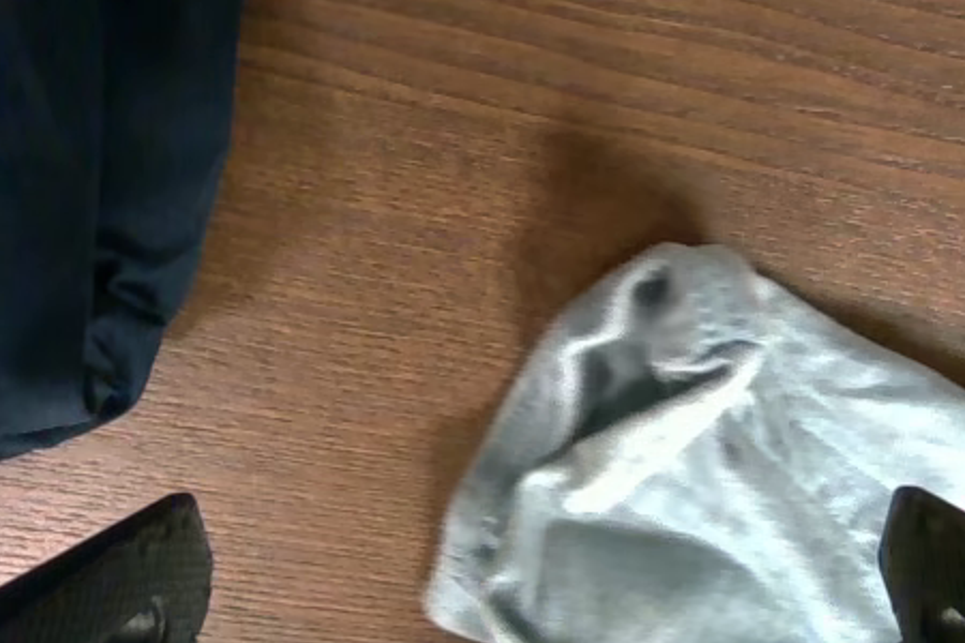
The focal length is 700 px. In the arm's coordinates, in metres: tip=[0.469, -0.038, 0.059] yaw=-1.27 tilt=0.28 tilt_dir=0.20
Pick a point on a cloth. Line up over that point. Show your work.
Cloth: at (713, 434)
Spot straight below the gripper: (541, 380)
Error right in the picture: about 0.040 m
Error up in the picture: about -0.013 m
Picture right, in the arm's axes = (cos(yaw), sin(yaw)) = (cos(-1.27), sin(-1.27)) = (0.296, -0.955)
Picture up, in the arm's axes = (-sin(yaw), cos(yaw)) = (0.955, 0.296)
Move = error right * picture right + error up * picture up = 0.040 * (0.296, -0.955) + (-0.013) * (0.955, 0.296) = (-0.001, -0.042) m
Target = tip + move = (0.469, -0.038) + (-0.001, -0.042) = (0.468, -0.080) m
Distance to move = sqrt((-0.001)^2 + (-0.042)^2) = 0.042 m
Lined up to begin with (within 0.02 m)? 0.042 >= 0.02, so no
